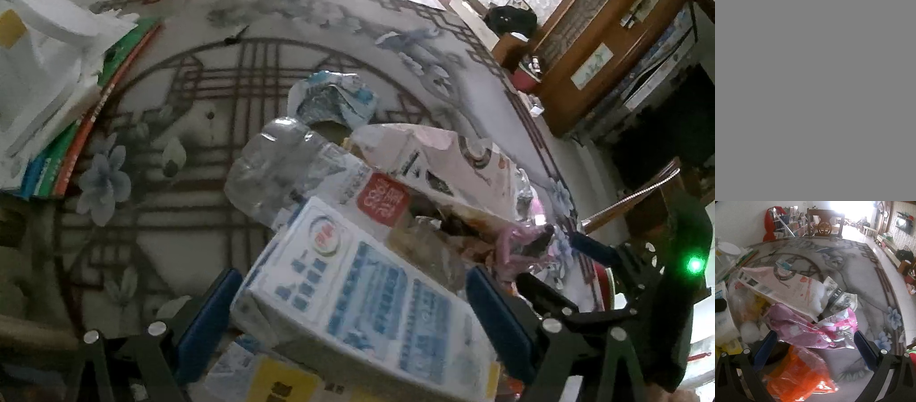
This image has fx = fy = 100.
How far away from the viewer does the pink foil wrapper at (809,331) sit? 4.7 inches.
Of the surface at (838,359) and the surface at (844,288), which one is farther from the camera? The surface at (844,288).
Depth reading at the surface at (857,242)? 17.4 inches.
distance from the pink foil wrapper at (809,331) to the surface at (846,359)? 3.8 inches.
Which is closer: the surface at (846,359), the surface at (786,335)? The surface at (786,335).
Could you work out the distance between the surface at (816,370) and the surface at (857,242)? 24.1 inches.
